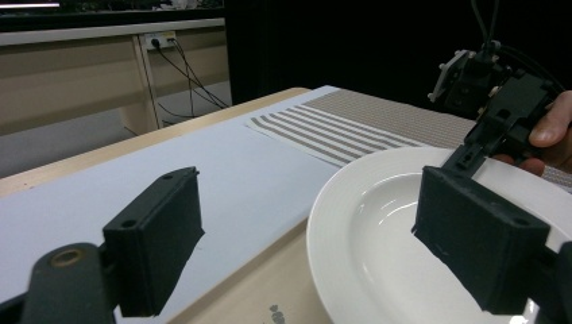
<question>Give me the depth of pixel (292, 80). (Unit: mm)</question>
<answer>1286 millimetres</answer>
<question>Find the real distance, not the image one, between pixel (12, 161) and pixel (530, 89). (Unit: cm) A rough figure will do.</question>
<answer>236 centimetres</answer>
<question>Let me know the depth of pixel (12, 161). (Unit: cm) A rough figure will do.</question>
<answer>173 centimetres</answer>
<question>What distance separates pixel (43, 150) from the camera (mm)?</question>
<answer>1858 millimetres</answer>
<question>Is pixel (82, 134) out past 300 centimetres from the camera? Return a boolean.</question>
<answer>false</answer>
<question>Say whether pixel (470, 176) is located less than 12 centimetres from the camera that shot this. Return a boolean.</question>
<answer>false</answer>
